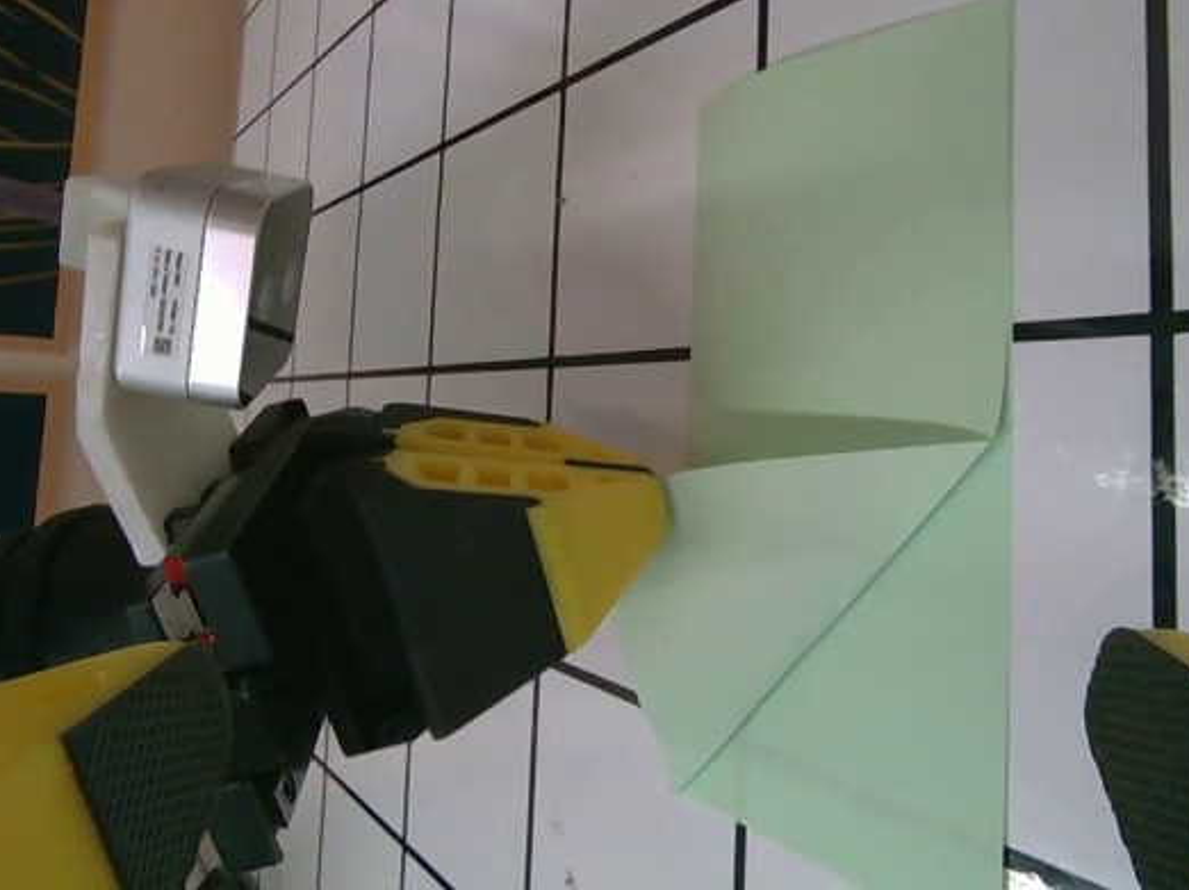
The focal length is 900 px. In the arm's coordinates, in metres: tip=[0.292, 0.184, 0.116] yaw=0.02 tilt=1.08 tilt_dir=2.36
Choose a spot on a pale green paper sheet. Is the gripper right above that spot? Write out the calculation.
Pale green paper sheet: at (816, 622)
Spot straight below the gripper: (1135, 624)
Gap right in the image ≈ -0.073 m
Gap up in the image ≈ -0.003 m
Image right, in the arm's axes = (cos(yaw), sin(yaw)) = (cos(0.02), sin(0.02)) = (1.000, 0.020)
Image up, in the arm's axes = (-sin(yaw), cos(yaw)) = (-0.020, 1.000)
Move = gap right × image right + gap up × image up = -0.073 × (1.000, 0.020) + (-0.003) × (-0.020, 1.000) = (-0.073, -0.004) m
New position = tip + move = (0.292, 0.184) + (-0.073, -0.004) = (0.219, 0.180) m
Length of the move = √((-0.073)² + (-0.004)²) = 0.073 m
Lined up (within 0.02 m)? 0.073 ≥ 0.02, so no
